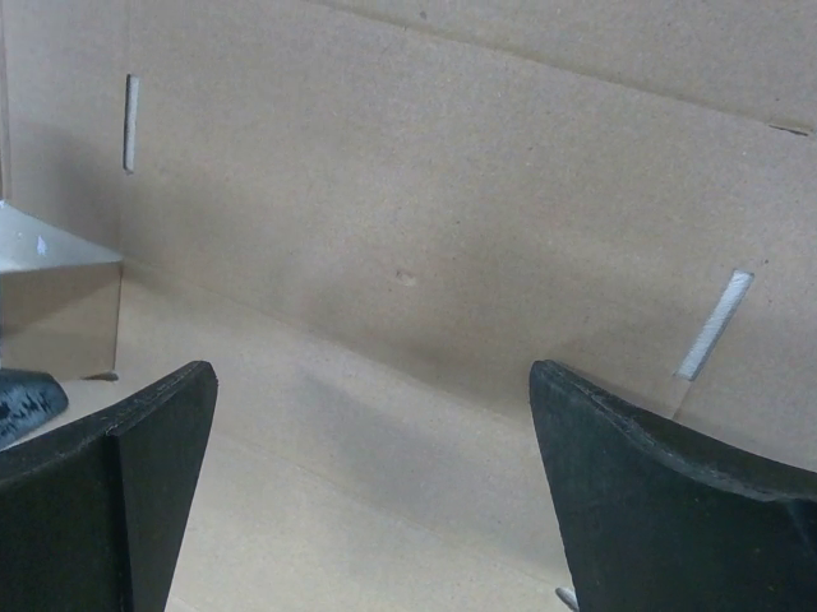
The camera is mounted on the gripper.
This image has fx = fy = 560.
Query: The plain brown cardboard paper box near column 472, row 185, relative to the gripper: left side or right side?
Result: Right, no doubt.
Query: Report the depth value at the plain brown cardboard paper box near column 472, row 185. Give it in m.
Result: It's about 0.141 meters away.
